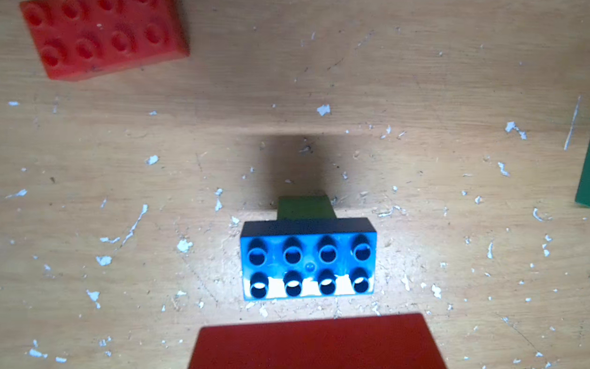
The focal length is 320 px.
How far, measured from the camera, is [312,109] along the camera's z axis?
18.3 centimetres

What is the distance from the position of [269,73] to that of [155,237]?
11.5cm

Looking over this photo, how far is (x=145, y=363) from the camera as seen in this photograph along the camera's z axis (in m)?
0.22

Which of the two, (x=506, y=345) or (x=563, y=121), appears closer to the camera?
(x=563, y=121)

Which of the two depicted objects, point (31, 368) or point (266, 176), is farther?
point (31, 368)

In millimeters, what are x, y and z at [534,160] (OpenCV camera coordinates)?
(154, -14, 197)

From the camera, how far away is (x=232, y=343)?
7.6 centimetres

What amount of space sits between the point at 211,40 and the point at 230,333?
144mm

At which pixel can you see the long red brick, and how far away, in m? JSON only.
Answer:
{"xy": [103, 27], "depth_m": 0.154}

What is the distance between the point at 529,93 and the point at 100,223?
0.27 meters

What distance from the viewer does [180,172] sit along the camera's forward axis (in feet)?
0.62

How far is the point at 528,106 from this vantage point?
187mm

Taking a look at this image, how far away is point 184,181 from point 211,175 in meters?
0.02

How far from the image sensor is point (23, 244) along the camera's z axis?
19.6 centimetres

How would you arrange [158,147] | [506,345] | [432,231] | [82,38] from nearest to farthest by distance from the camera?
[82,38]
[158,147]
[432,231]
[506,345]

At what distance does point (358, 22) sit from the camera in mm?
172

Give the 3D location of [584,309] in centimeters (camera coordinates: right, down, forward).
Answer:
(22.4, 9.0, 22.9)

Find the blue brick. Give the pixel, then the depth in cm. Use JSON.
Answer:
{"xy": [309, 257], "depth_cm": 14.2}

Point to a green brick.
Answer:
[302,208]

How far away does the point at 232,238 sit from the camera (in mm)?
199
